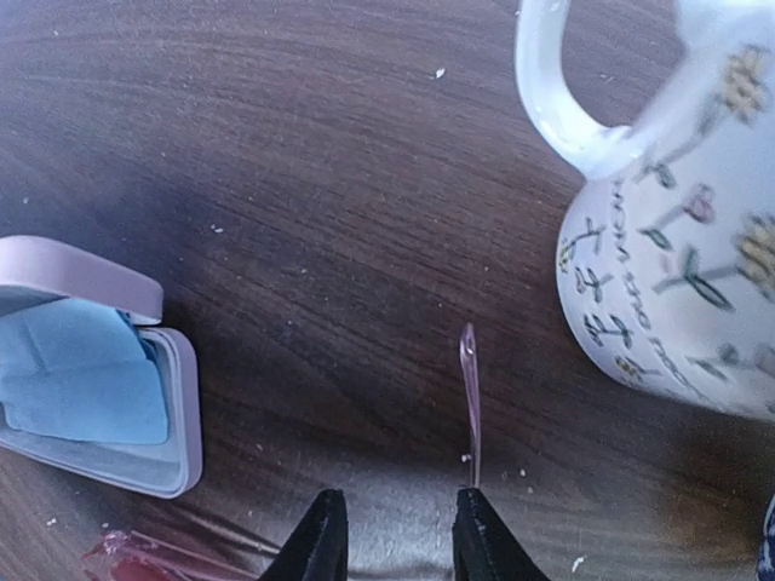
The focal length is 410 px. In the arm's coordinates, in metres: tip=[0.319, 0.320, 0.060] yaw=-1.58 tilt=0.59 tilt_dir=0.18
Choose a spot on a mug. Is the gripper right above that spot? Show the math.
Mug: pixel (666, 248)
Where the gripper would land: (416, 462)
Gap right in the image ≈ 0.053 m
Gap up in the image ≈ 0.054 m
Image right, in the arm's axes = (cos(yaw), sin(yaw)) = (cos(-1.58), sin(-1.58)) = (-0.009, -1.000)
Image up, in the arm's axes = (-sin(yaw), cos(yaw)) = (1.000, -0.009)
Move = gap right × image right + gap up × image up = 0.053 × (-0.009, -1.000) + 0.054 × (1.000, -0.009) = (0.054, -0.053) m
Target = tip + move = (0.319, 0.320) + (0.054, -0.053) = (0.373, 0.267) m
Length of the move = √(0.054² + (-0.053)²) = 0.076 m
Lined up (within 0.02 m)? 0.076 ≥ 0.02, so no
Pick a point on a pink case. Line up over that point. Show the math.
Pink case: pixel (41, 269)
Where the gripper would land: (416, 462)
Gap right in the image ≈ -0.088 m
Gap up in the image ≈ 0.058 m
Image right, in the arm's axes = (cos(yaw), sin(yaw)) = (cos(-1.58), sin(-1.58)) = (-0.009, -1.000)
Image up, in the arm's axes = (-sin(yaw), cos(yaw)) = (1.000, -0.009)
Move = gap right × image right + gap up × image up = -0.088 × (-0.009, -1.000) + 0.058 × (1.000, -0.009) = (0.059, 0.087) m
Target = tip + move = (0.319, 0.320) + (0.059, 0.087) = (0.378, 0.407) m
Length of the move = √(0.059² + 0.087²) = 0.105 m
Lined up before the move (within 0.02 m)? 0.105 ≥ 0.02, so no
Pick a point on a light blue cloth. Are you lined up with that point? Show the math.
Light blue cloth: pixel (79, 372)
Where the gripper would land: (416, 462)
Gap right in the image ≈ -0.148 m
Gap up in the image ≈ 0.028 m
Image right, in the arm's axes = (cos(yaw), sin(yaw)) = (cos(-1.58), sin(-1.58)) = (-0.009, -1.000)
Image up, in the arm's axes = (-sin(yaw), cos(yaw)) = (1.000, -0.009)
Move = gap right × image right + gap up × image up = -0.148 × (-0.009, -1.000) + 0.028 × (1.000, -0.009) = (0.029, 0.148) m
Target = tip + move = (0.319, 0.320) + (0.029, 0.148) = (0.348, 0.468) m
Length of the move = √(0.029² + 0.148²) = 0.151 m
Lined up (within 0.02 m)? 0.151 ≥ 0.02, so no
